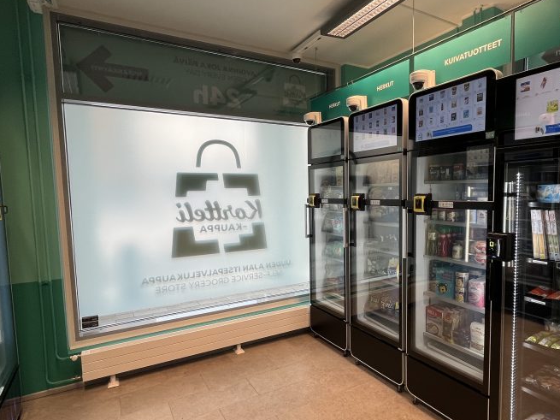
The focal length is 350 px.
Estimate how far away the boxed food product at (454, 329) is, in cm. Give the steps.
Edge pixels: (456, 308), (456, 344)
Actual span ≈ 28.4 cm
Apparent span = 344 − 308 = 36 px
Depth = focal length × actual span ÷ apparent span = 350 × 28.4 ÷ 36 = 276.1 cm
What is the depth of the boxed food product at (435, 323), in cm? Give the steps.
Edge pixels: (435, 304), (433, 335)
Actual span ≈ 25.0 cm
Apparent span = √((435 − 433)² + (335 − 304)²) = 31 px
Depth = focal length × actual span ÷ apparent span = 350 × 25.0 ÷ 31 = 282.3 cm
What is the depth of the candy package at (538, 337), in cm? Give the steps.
Edge pixels: (526, 342), (549, 332)
Actual span ≈ 14.7 cm
Apparent span = √((549 − 526)² + (342 − 332)²) = 25 px
Depth = focal length × actual span ÷ apparent span = 350 × 14.7 ÷ 25 = 205.8 cm
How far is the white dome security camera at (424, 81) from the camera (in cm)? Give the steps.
Edge pixels: (409, 80), (435, 80)
Actual span ≈ 19.8 cm
Apparent span = 435 − 409 = 26 px
Depth = focal length × actual span ÷ apparent span = 350 × 19.8 ÷ 26 = 266.5 cm
